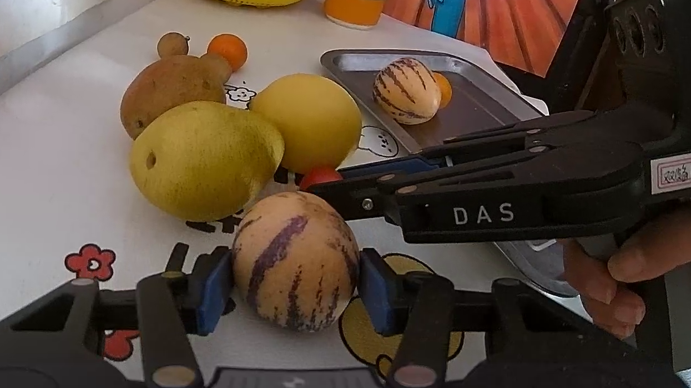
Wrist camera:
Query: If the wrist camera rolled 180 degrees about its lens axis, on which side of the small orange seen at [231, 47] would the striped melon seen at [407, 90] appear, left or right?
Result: left
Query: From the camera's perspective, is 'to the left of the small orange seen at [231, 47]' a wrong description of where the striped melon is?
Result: yes
